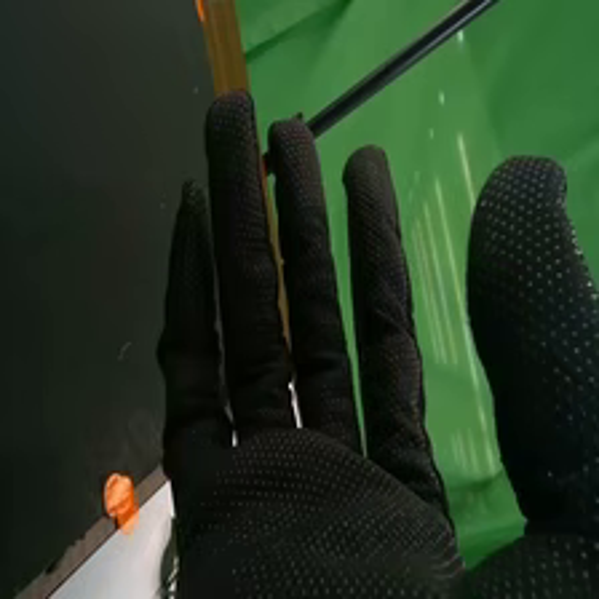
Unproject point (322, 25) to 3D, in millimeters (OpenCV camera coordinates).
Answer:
(88, -678, 1333)

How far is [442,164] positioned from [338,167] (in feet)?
1.412

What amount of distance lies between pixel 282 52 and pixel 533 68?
3.352 feet

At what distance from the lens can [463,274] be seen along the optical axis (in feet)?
4.045

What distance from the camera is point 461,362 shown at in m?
1.237

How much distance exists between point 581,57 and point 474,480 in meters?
0.979

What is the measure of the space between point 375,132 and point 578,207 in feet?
2.527

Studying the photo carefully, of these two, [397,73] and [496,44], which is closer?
[397,73]

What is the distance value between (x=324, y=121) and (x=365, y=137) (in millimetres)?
876

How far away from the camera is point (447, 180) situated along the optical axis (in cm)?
123.9

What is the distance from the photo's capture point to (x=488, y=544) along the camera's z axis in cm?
118.5

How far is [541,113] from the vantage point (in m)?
1.149

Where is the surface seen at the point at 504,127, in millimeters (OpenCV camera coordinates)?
(797, -379, 1183)

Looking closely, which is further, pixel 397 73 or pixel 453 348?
pixel 453 348

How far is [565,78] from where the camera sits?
112.4 cm

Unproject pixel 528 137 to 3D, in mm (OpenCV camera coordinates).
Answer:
(875, -348, 1160)

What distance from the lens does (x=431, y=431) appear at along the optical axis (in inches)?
49.94

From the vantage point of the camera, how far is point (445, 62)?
1228 mm

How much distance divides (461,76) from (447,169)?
213 millimetres

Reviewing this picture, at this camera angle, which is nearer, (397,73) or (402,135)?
(397,73)

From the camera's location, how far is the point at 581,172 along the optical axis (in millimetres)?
1113
